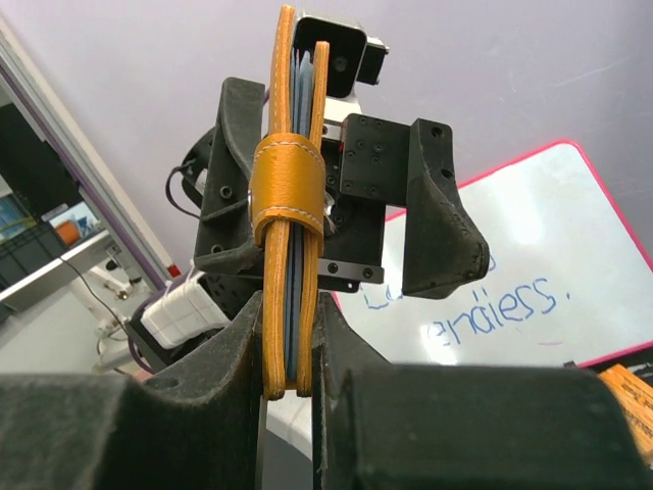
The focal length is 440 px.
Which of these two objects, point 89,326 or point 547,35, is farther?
point 89,326

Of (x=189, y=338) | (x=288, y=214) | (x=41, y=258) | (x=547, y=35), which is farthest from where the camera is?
(x=41, y=258)

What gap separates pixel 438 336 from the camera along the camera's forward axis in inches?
25.29

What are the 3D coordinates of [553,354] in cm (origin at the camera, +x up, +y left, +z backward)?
(-14.5, -30.0, -58.8)

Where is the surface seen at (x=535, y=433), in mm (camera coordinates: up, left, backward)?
(-13, -14, -31)

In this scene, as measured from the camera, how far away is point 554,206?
2.043ft

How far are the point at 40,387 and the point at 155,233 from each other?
0.76 m

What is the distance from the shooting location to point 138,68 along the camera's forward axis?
63.7 centimetres

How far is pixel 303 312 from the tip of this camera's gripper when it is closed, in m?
0.04

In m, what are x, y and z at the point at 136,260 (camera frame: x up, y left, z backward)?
(-0.027, 0.317, -0.726)

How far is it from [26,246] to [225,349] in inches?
121.10

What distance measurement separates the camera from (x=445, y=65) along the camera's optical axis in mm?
613

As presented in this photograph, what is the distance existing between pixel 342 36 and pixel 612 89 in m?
0.54

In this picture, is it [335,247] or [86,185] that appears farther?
[86,185]

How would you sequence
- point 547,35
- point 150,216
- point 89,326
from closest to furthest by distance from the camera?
point 547,35
point 150,216
point 89,326

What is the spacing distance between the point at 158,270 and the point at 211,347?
699 mm

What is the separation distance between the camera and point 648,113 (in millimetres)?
632

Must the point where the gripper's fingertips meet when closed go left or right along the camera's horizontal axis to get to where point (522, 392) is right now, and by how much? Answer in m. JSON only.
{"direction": "right", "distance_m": 0.026}

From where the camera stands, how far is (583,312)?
586 millimetres

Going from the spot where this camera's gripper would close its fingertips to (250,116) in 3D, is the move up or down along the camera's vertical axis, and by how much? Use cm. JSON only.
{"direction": "up", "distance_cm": 8.3}

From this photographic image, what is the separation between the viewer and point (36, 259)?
261.6cm

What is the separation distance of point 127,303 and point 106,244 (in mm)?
292

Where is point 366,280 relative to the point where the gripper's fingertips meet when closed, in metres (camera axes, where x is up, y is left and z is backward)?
(0.000, -0.034, -0.099)

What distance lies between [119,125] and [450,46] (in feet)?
1.63

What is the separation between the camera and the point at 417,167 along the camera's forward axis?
237 millimetres

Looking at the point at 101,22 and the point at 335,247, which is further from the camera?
the point at 101,22

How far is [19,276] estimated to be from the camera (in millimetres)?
2459
